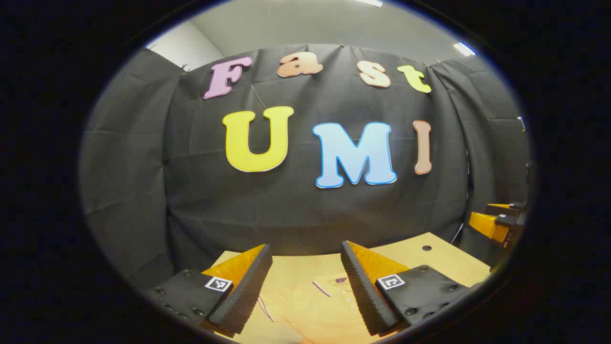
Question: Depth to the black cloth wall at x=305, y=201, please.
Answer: 745 mm.

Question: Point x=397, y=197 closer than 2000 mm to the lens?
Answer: Yes.

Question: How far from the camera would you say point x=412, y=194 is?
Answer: 732 mm.

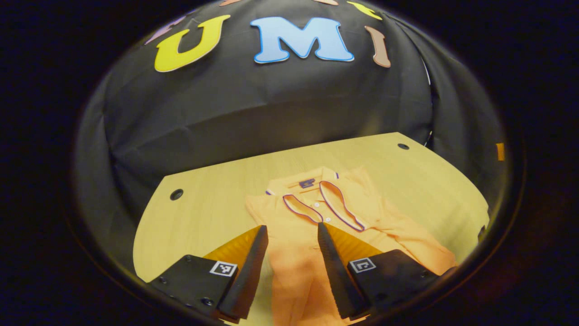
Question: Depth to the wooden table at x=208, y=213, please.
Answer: 317 mm.

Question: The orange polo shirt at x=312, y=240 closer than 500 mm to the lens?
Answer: Yes.

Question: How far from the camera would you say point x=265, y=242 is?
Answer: 122 mm.

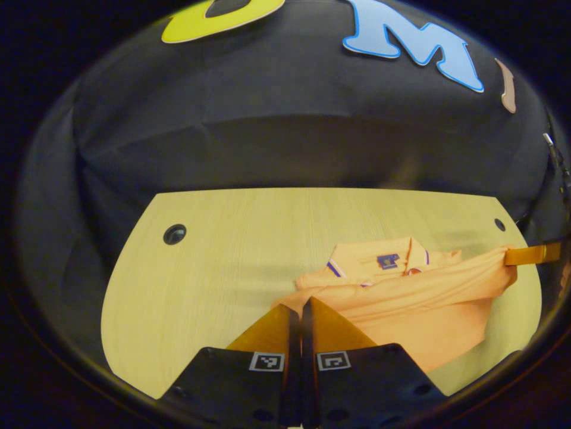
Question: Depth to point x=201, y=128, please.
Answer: 392 mm.

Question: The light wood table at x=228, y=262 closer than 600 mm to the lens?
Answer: Yes.

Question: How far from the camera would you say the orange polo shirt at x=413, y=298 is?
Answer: 170 mm.

